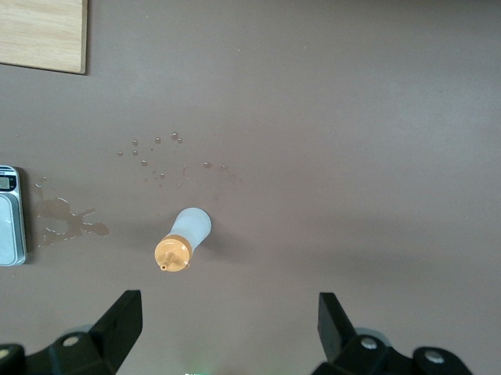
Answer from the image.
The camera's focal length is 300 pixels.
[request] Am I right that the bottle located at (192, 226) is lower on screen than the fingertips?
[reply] no
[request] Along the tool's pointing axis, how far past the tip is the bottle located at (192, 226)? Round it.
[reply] 36 centimetres
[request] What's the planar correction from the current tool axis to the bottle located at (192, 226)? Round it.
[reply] left 9 centimetres, then down 5 centimetres
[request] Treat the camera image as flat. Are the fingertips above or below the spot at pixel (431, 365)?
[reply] above
